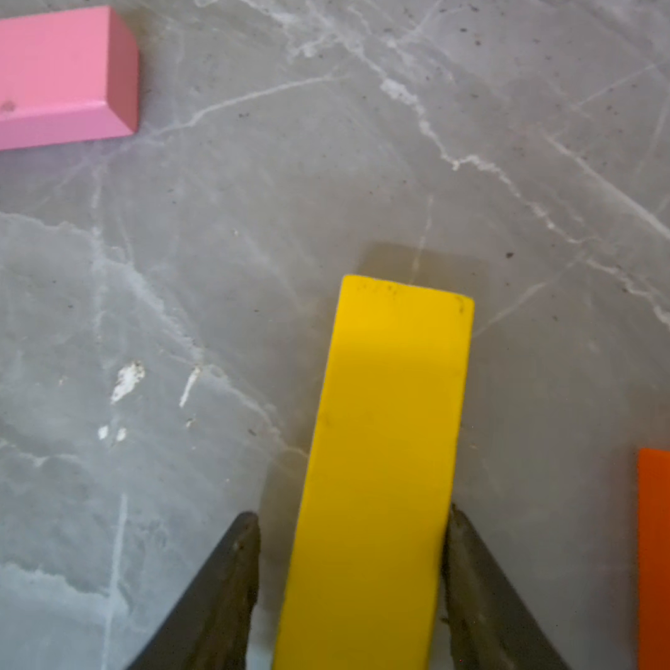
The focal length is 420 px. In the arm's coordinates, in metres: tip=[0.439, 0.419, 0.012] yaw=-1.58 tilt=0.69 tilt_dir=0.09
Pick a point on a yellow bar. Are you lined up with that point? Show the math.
Yellow bar: pixel (390, 405)
Where the gripper would land, going straight down: (342, 537)
Offset right in the image ~ 0.011 m
Offset up in the image ~ 0.027 m
Image right, in the arm's axes = (cos(yaw), sin(yaw)) = (cos(-1.58), sin(-1.58)) = (-0.009, -1.000)
Image up, in the arm's axes = (-sin(yaw), cos(yaw)) = (1.000, -0.009)
Move = offset right * image right + offset up * image up = 0.011 * (-0.009, -1.000) + 0.027 * (1.000, -0.009) = (0.027, -0.011) m
New position = tip + move = (0.439, 0.419) + (0.027, -0.011) = (0.466, 0.408) m
Distance to move = sqrt(0.027**2 + (-0.011)**2) = 0.029 m
Lined up (within 0.02 m)? 0.029 >= 0.02, so no
